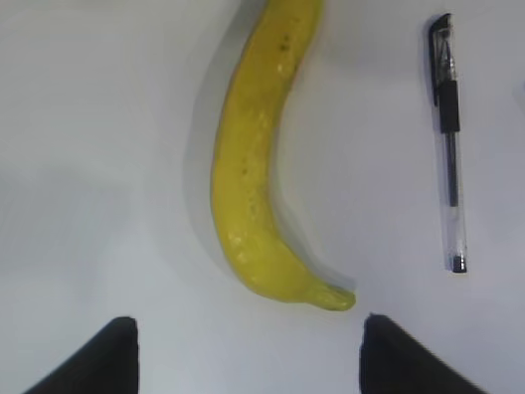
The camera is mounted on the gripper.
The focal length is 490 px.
Q1. If the image is read out row by row starting from the top, is the banana seen at (263, 263) reached before the pen seen at (440, 34)?
A: no
B: yes
A1. A

Q2. If sunlight bounced off a mirror at the pen seen at (440, 34) and landed on the banana seen at (263, 263), which way in the frame would the reflected light travel, right or left?
A: left
B: right
A2. A

Q3. Tap the pen seen at (440, 34) on its left side, camera view. Does the pen seen at (440, 34) end up farther or closer, relative to the banana seen at (263, 263)?
A: closer
B: farther
A3. B

Q4. Rotating the picture 90 degrees counterclockwise, which would sit farther right, the banana seen at (263, 263) or the pen seen at (440, 34)?
A: the pen
B: the banana
A4. B

